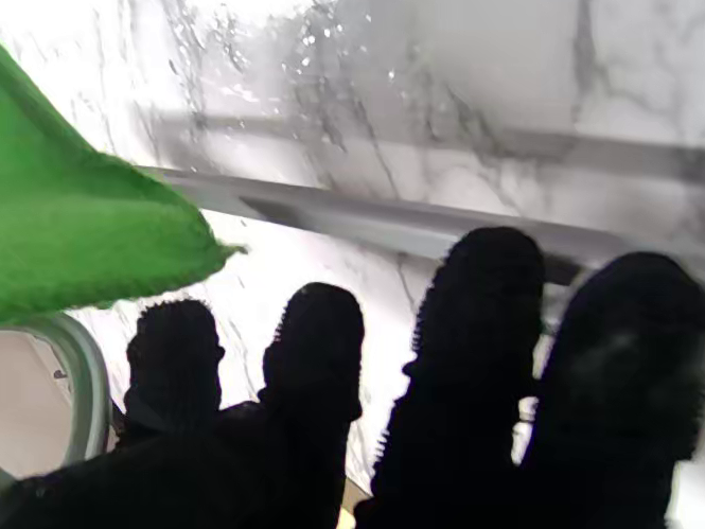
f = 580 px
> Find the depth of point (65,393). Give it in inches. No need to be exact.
28in
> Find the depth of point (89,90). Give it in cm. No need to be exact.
40cm
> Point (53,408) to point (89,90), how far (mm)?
478mm
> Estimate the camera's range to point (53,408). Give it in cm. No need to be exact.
69cm
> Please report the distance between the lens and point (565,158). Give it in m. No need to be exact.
0.16m
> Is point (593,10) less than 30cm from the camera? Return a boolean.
true
